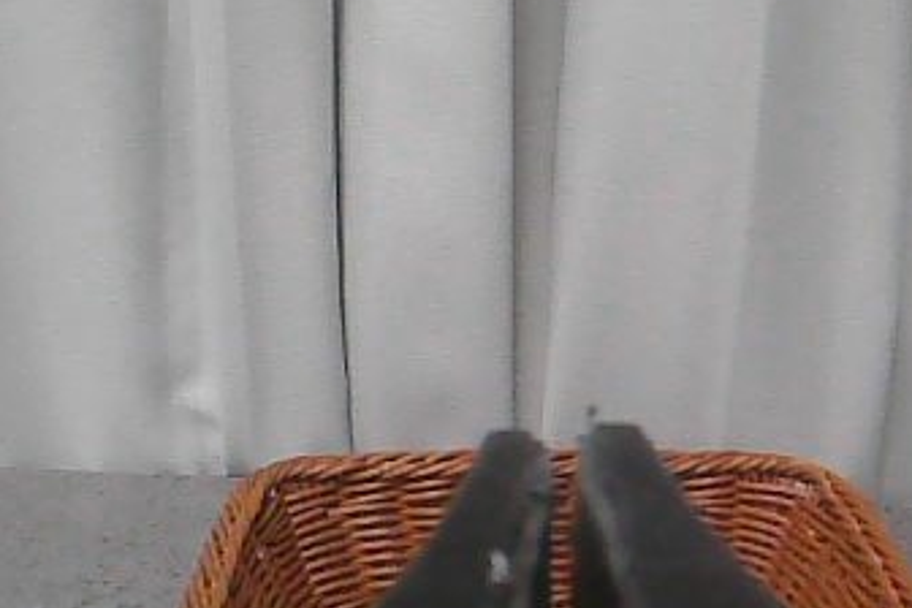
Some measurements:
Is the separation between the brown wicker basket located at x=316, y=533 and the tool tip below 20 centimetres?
No
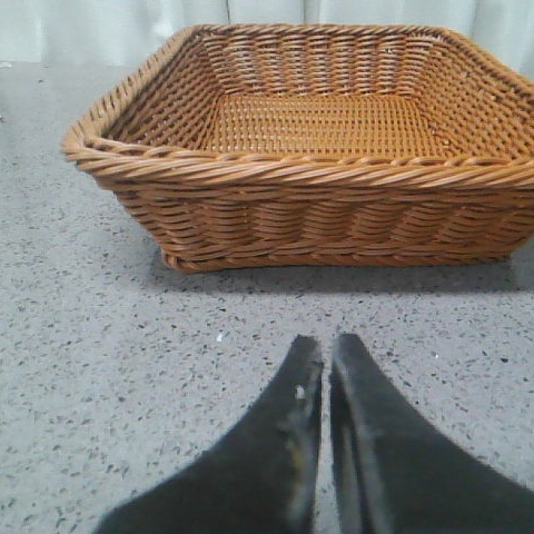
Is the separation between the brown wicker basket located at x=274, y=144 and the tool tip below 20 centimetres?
No
